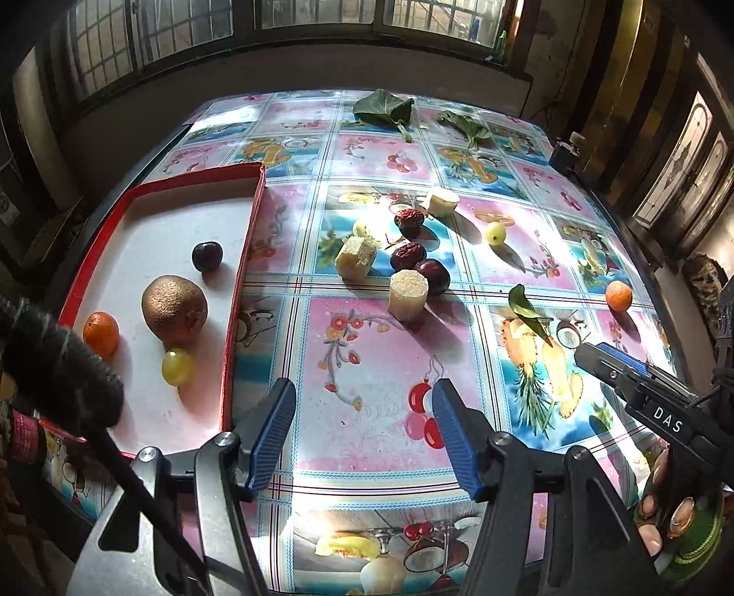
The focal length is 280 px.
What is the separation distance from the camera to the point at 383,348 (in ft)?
0.644

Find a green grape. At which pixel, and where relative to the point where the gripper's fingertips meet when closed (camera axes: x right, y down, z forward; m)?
[178,366], offset (-0.121, 0.002, 0.022)

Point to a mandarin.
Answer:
(101, 333)

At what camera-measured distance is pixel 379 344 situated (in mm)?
197

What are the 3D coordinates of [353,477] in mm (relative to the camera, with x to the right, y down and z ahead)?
(-6, 101, 148)

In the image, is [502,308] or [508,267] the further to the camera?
[508,267]

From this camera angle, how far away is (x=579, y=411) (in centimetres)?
17.3

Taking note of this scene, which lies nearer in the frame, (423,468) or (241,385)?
(423,468)

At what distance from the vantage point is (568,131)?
0.967 m

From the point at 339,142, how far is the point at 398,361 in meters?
0.325

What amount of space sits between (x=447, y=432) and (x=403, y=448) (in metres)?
0.078

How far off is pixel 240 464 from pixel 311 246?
20.2cm

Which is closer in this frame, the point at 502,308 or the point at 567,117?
the point at 502,308

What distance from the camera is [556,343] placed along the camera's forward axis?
206 millimetres

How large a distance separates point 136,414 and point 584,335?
1.279ft

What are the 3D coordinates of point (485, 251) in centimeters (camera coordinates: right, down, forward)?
(11.9, -5.8, 25.6)

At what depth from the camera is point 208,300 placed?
0.664ft

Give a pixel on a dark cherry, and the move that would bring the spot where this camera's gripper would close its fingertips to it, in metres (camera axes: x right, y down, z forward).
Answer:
[208, 255], offset (-0.128, -0.080, 0.074)

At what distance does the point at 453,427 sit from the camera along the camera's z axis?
89 millimetres

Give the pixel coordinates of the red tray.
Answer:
[250, 220]

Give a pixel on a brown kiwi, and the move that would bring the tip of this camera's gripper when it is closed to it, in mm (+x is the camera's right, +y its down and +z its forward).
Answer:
(175, 308), offset (-122, -36, 23)

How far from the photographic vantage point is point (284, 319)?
202 mm
